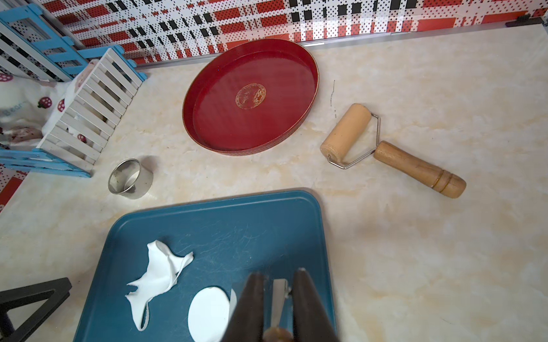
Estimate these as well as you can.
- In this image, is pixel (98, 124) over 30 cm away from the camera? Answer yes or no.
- yes
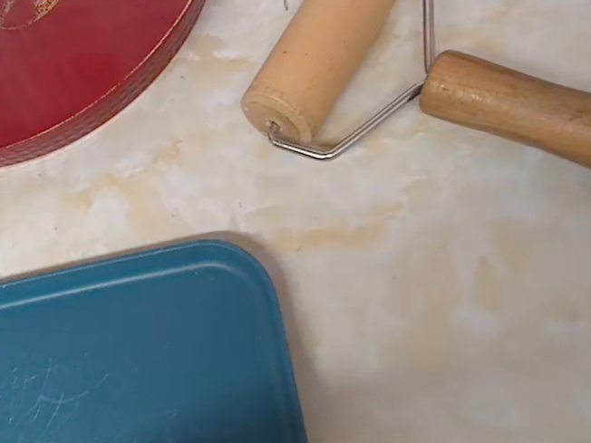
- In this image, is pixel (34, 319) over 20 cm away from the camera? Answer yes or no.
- yes
